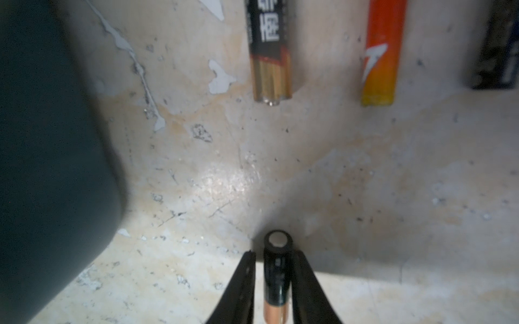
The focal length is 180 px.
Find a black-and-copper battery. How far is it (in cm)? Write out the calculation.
Position in the image: (265, 14)
Edge pixels: (250, 53), (288, 51)
Span in the image = √((288 − 250)² + (53 − 51)²) = 38 px
Physical span ≈ 1.2 cm
Depth = focal length × physical span ÷ span in the image = 180 × 1.2 ÷ 38 = 5.7 cm
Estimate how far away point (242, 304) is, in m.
0.063
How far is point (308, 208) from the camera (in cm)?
8.5
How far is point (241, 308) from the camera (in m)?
0.062
